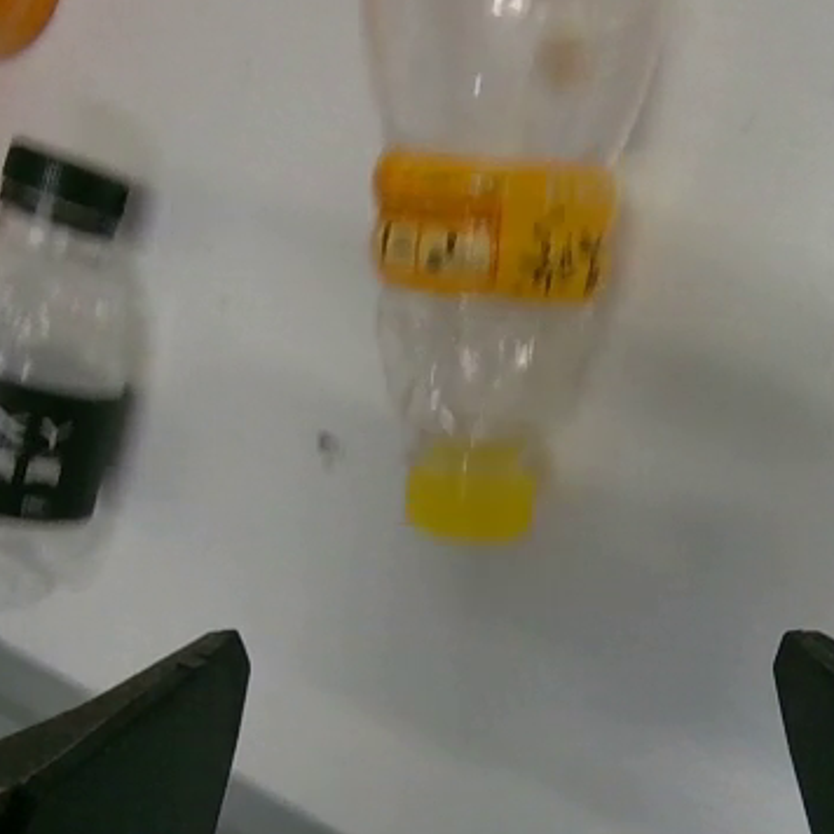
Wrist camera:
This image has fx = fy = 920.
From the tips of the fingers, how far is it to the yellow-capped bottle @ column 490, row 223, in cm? 9 cm.
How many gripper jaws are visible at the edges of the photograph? Two gripper jaws are visible.
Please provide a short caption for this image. Plastic bottles beneath a robotic gripper
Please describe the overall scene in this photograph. Two clear plastic bottles lie on a pale surface, one with a yellow cap and an orange label, and the other with a black cap and a black label. Part of a rounded orange object appears in the upper left corner. Dark gripper jaws enter the frame from the lower left and lower right.
